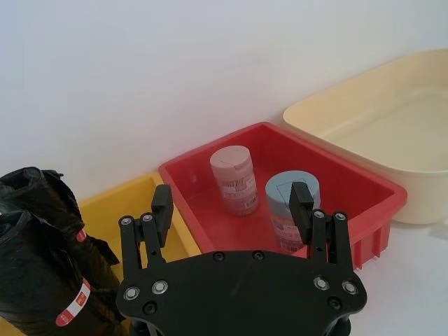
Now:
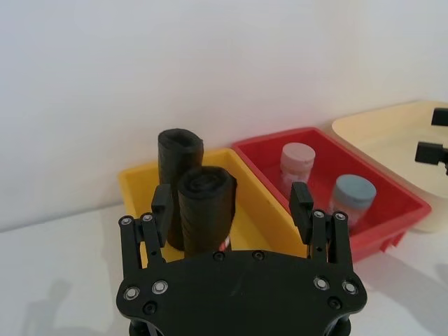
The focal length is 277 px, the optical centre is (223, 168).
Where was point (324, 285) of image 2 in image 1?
on the gripper
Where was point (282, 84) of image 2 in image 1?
[196, 81]
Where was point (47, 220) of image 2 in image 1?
out of view
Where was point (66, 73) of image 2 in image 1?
out of view
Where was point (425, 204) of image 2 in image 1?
[399, 188]
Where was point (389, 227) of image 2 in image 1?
hidden
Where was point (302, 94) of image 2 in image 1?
[229, 87]
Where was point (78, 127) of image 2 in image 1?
out of view
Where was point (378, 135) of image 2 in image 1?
[357, 112]
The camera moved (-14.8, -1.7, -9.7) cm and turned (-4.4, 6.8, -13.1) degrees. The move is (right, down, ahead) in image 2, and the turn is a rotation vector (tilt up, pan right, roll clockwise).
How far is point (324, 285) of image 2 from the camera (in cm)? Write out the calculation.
In image 1: it moves with the camera, so can't triangulate
Depth ≈ 10.5 cm
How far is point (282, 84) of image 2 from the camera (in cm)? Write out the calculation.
In image 1: (196, 81)
Lens distortion: small
Without the rotation = (196, 81) rotated by (4.4, -6.8, 13.1) degrees = (185, 48)
Shift in x = 185 - 282 = -97 px
Pixels from centre = 185 - 223 = -38 px
Depth = (focal length * move right - pixels from centre * move ahead) / shift = (277 * (-14.8) - (-38) * (-9.7)) / (-97) = (-4099.6 - 368.6) / (-97) = -4468.2 / (-97) = 46.1 cm
